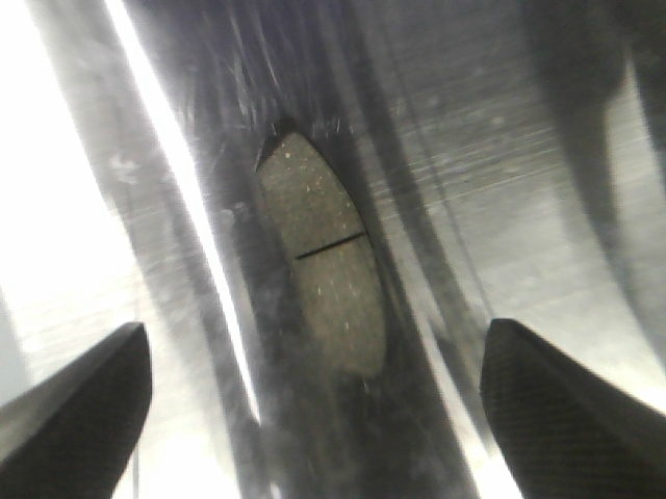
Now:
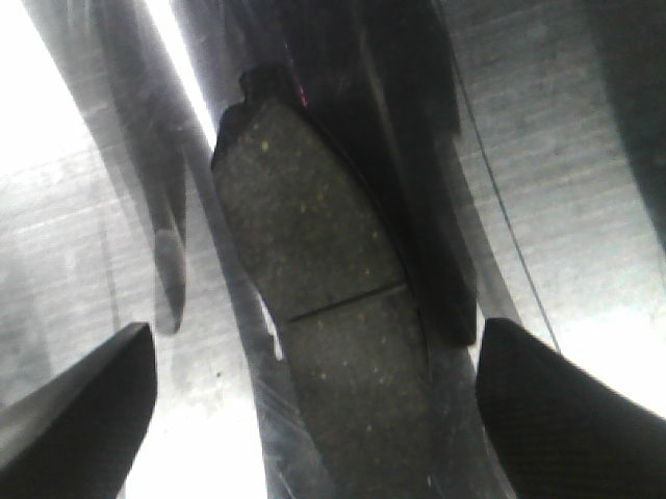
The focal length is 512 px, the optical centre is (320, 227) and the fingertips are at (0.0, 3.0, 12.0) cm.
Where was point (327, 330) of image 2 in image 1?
[321, 262]
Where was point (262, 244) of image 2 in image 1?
[285, 210]
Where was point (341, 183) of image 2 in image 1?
[329, 175]
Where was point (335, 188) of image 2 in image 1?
[326, 178]
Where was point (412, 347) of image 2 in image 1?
[371, 272]
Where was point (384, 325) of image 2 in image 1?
[354, 258]
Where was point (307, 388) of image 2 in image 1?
[309, 299]
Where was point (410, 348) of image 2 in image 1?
[369, 272]
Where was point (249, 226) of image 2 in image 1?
[278, 199]
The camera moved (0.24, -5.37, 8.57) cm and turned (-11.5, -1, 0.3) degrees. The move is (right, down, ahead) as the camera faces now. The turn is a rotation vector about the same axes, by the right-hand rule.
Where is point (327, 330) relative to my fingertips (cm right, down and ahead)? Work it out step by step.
Same point in image 1: (321, 262)
Lens distortion: small
With the camera's turn undone = (321, 262) rotated by (11.5, 1, -0.3) degrees = (330, 159)
Disparity in y = 159 - 330 = -171 px
Pixels from centre = 159 - 227 = -68 px
Depth = (focal length * move down - pixels from centre * move ahead) / disparity = (512 * (-5.37) - (-68) * 8.57) / (-171) = (-2749.44 - (-582.76)) / (-171) = -2166.68 / (-171) = 12.7 cm
Right of the camera = (x - centre x) * depth / focal length = (327 - 320) * 12.7 / 512 = 0.2 cm
Down from the camera = (y - centre y) * depth / focal length = (330 - 227) * 12.7 / 512 = 2.6 cm
Offset = (right, down, depth) - fingertips = (0.2, 2.6, 12.7) - (0.0, 3.0, 12.0) = (0.2, -0.4, 0.7) cm
Between the fingers? maybe
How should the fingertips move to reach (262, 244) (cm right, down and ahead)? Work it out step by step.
Same point in image 1: (285, 210)
Lens distortion: small
With the camera's turn undone = (285, 210) rotated by (11.5, 1, -0.3) degrees = (293, 105)
Disparity in y = 105 - 244 = -139 px
Pixels from centre = 105 - 227 = -122 px
Depth = (focal length * move down - pixels from centre * move ahead) / disparity = (512 * (-5.37) - (-122) * 8.57) / (-139) = (-2749.44 - (-1045.54)) / (-139) = -1703.9 / (-139) = 12.3 cm
Right of the camera = (x - centre x) * depth / focal length = (262 - 320) * 12.3 / 512 = -1.4 cm
Down from the camera = (y - centre y) * depth / focal length = (244 - 227) * 12.3 / 512 = 0.4 cm
Offset = (right, down, depth) - fingertips = (-1.4, 0.4, 12.3) - (0.0, 3.0, 12.0) = (-1.4, -2.6, 0.3) cm
Between the fingers? no
